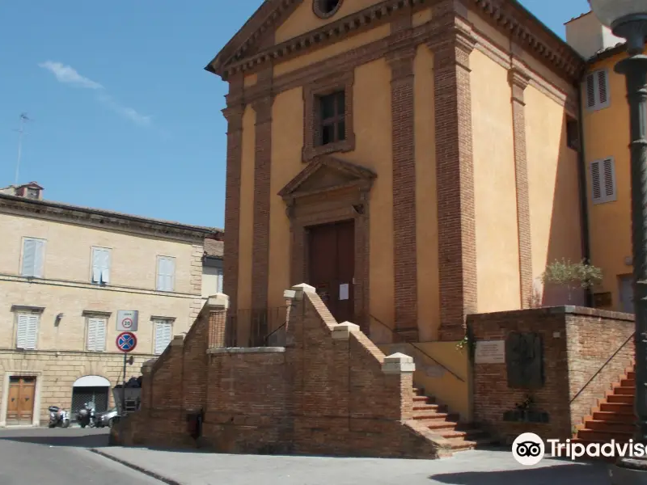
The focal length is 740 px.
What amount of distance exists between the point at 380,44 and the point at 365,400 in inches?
336

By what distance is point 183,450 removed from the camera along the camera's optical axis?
16.0 metres

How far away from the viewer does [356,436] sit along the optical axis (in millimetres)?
13659

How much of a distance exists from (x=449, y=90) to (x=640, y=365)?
1029 centimetres

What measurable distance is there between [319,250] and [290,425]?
194 inches

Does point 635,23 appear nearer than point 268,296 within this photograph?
Yes

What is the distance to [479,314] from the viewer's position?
14.7 m

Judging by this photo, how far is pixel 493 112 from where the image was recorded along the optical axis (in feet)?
56.0

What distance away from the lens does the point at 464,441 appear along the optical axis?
13.3m

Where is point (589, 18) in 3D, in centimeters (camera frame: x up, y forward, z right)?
(641, 2106, 759)

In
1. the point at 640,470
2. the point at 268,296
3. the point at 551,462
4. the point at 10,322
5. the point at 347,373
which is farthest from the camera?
the point at 10,322

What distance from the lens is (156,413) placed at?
17.4m

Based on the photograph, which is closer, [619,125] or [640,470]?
[640,470]

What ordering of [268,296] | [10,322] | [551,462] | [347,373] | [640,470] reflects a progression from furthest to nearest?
[10,322], [268,296], [347,373], [551,462], [640,470]

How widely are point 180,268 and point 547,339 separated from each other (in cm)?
2715

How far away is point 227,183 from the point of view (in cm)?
2021

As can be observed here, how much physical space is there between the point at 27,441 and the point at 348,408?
1197 cm

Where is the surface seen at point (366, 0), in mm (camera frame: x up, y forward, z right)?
(5887, 17960, 1052)

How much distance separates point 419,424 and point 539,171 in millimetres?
8144

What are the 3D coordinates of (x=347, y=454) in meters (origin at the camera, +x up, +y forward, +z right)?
(-3.94, 13.71, 0.44)

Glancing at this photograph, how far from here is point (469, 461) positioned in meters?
12.0

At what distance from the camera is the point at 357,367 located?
45.7ft
